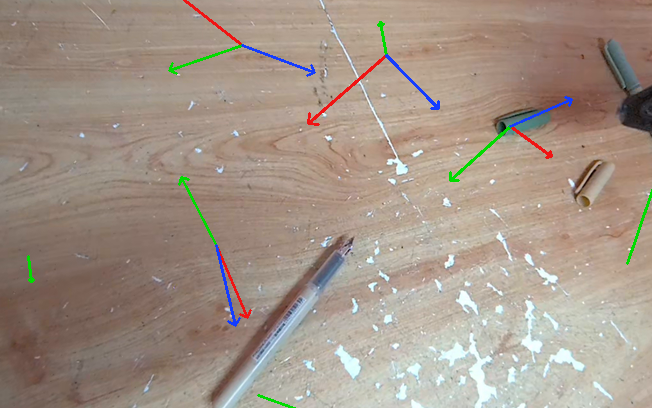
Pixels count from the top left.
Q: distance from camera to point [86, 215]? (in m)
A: 0.270 meters
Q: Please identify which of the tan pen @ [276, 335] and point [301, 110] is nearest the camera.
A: The tan pen @ [276, 335]
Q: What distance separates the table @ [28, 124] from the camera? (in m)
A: 0.282 meters
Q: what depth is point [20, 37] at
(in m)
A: 0.302 meters
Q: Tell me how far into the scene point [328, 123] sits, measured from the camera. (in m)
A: 0.330 meters
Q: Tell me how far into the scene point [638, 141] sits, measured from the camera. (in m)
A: 0.409 meters
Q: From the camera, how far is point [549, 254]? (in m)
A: 0.333 meters
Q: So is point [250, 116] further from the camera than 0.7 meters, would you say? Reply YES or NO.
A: NO
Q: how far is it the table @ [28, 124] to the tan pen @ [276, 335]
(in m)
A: 0.184 meters
